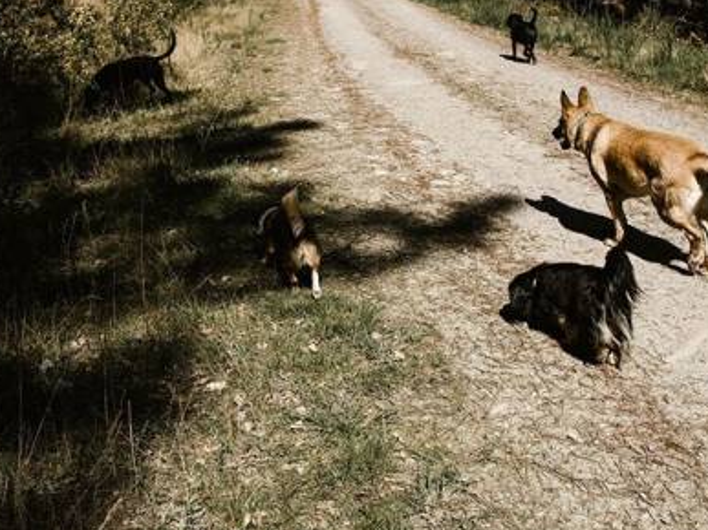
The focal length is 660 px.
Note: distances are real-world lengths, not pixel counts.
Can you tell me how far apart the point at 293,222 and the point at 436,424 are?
1.56 metres

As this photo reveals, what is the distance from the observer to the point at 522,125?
7718mm

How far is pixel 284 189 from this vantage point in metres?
5.73

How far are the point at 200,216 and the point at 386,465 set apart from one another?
9.60 feet

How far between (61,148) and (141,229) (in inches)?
98.2

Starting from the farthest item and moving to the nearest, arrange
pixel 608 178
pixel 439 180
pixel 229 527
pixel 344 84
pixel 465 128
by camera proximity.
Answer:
pixel 344 84 → pixel 465 128 → pixel 439 180 → pixel 608 178 → pixel 229 527

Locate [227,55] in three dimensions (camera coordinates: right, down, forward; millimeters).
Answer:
(-2255, -3744, 11297)

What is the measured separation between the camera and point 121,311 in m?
3.85

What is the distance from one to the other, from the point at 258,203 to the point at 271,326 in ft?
6.15

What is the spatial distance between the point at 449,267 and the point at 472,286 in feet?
0.82

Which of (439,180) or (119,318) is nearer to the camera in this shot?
(119,318)

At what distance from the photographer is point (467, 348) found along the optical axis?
12.2ft

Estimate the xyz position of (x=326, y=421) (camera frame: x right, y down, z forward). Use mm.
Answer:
(-139, 715, 3150)

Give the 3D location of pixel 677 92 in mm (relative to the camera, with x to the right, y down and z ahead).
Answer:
(4585, -2506, 9807)

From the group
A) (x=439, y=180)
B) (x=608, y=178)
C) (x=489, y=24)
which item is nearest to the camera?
(x=608, y=178)

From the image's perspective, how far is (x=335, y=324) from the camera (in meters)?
3.80

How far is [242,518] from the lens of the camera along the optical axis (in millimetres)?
2648

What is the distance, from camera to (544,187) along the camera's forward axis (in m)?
5.97

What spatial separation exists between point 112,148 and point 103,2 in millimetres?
6482

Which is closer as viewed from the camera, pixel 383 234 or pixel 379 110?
pixel 383 234

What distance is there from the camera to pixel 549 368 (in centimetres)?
363

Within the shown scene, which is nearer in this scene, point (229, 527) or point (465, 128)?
point (229, 527)

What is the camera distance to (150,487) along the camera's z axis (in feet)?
8.97
